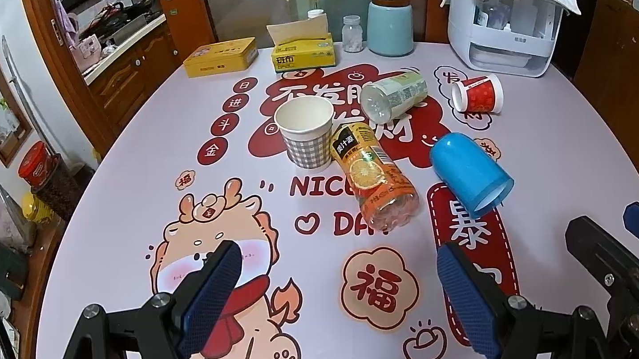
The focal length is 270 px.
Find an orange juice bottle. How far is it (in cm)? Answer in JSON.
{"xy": [388, 199], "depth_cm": 26.7}
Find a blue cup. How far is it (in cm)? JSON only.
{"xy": [475, 177], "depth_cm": 28.1}
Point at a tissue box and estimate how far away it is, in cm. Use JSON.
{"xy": [232, 55], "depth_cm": 57.5}
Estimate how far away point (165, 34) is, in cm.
142.1
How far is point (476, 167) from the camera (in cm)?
28.5
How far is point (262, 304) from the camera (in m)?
0.257
